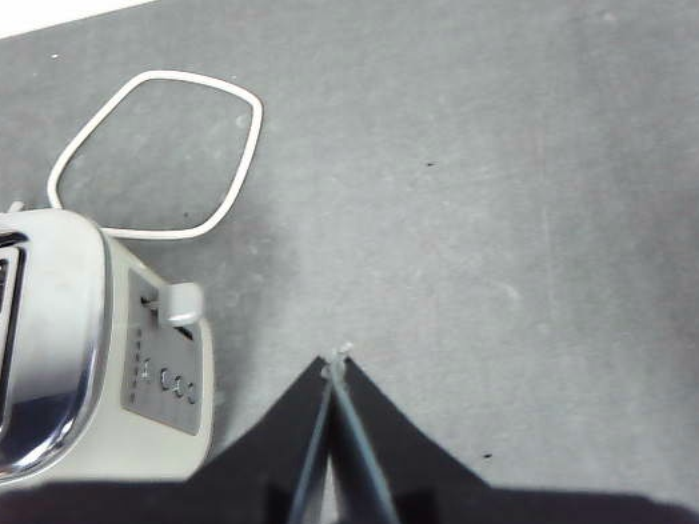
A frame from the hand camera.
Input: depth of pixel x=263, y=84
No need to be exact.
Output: 23 in, roughly.
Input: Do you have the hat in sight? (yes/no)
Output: no
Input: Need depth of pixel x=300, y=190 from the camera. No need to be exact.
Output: 21 in from the camera.
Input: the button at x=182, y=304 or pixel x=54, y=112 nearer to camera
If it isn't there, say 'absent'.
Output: the button at x=182, y=304
